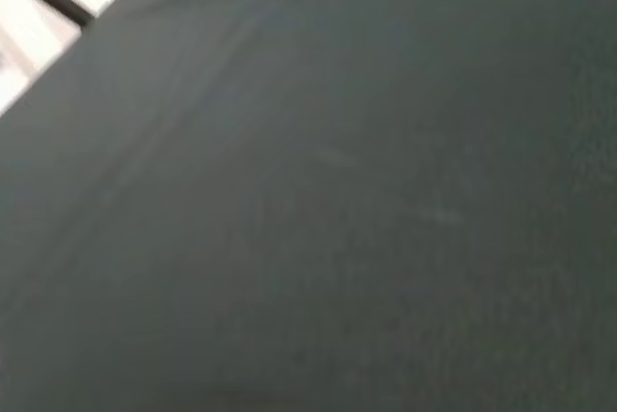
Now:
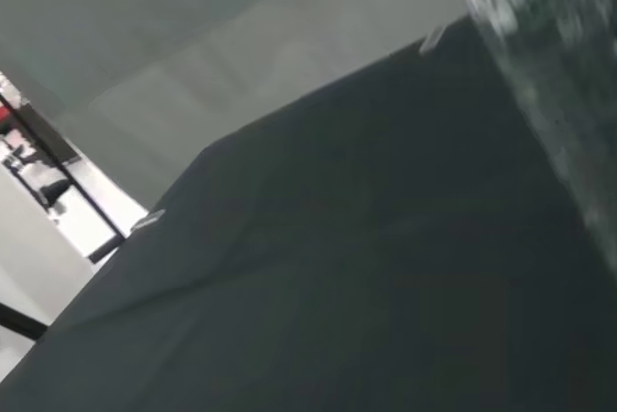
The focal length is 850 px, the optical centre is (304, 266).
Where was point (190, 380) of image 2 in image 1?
[275, 63]
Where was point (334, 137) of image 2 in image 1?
out of view
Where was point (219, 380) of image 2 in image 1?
[310, 63]
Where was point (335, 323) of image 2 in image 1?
[449, 9]
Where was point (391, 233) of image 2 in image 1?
out of view
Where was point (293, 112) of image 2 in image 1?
out of view
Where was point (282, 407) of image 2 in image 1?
[388, 88]
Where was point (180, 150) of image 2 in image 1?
out of view
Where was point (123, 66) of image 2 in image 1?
out of view
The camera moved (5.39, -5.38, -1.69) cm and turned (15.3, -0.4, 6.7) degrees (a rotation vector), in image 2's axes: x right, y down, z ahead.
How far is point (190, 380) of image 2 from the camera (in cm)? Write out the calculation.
In image 1: (275, 63)
Lens distortion: small
With the camera's turn undone = (275, 63) rotated by (-15.3, 0.4, -6.7) degrees = (272, 298)
Disparity in x = 272 - 190 = 82 px
Pixels from centre = 272 - 304 = -32 px
Depth = (focal length × move right - pixels from centre × move ahead) / disparity = (850 × 5.39 - (-32) × (-1.69)) / 82 = (4581.5 - 54.08) / 82 = 4527.42 / 82 = 55.2 cm
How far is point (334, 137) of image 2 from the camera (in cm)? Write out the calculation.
In image 1: out of view, so can't triangulate
Estimated depth ≈ 77.3 cm
